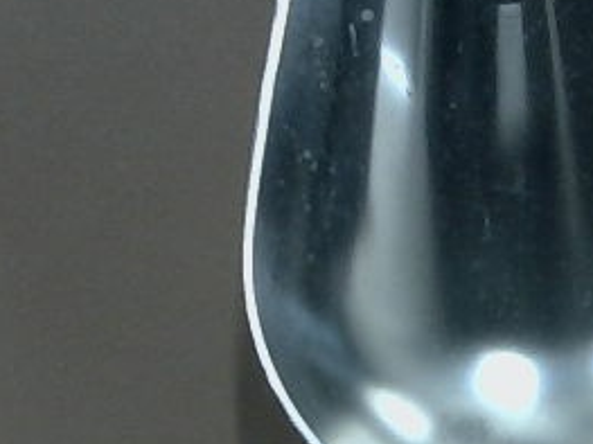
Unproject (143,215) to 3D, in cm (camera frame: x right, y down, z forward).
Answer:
(-3.2, -0.1, 22.3)

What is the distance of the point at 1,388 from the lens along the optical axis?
226 millimetres

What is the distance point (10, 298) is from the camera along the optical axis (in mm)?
225

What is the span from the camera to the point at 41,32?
0.223m

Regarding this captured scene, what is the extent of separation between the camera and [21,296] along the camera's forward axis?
22.5 centimetres

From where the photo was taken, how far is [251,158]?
8.65 inches

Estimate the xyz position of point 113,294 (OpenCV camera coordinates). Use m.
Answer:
(-0.038, 0.015, 0.224)

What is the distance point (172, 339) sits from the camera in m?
0.223

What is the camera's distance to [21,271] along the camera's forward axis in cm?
22.5

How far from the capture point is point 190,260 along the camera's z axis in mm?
222

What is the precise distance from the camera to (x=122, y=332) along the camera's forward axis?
0.224 meters
